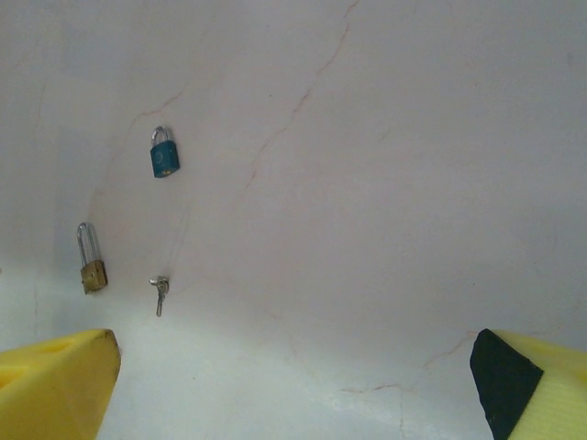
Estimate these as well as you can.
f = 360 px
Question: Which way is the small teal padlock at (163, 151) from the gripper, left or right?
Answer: left

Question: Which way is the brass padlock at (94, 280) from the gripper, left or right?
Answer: left

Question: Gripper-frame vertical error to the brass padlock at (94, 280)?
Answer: down by 13.8 cm

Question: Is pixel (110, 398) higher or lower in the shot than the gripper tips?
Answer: lower

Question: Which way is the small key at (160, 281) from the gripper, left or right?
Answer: left

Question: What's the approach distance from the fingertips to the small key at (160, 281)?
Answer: 17.9 cm

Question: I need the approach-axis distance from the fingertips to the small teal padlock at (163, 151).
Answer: 21.9 cm

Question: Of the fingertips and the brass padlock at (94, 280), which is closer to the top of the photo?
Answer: the brass padlock at (94, 280)

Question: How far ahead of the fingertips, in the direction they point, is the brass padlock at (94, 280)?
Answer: 21.6 cm

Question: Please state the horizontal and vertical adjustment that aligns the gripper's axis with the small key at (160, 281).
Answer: left by 11.5 cm / down by 11.2 cm

